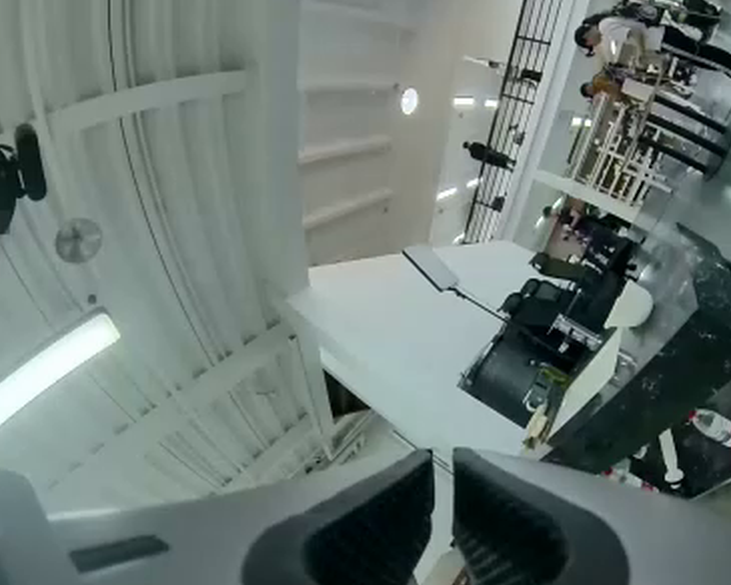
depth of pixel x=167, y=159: 1.53 m
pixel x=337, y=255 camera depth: 8.25 m
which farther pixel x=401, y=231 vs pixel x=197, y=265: Pixel x=401, y=231
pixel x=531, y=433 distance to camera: 1.04 m
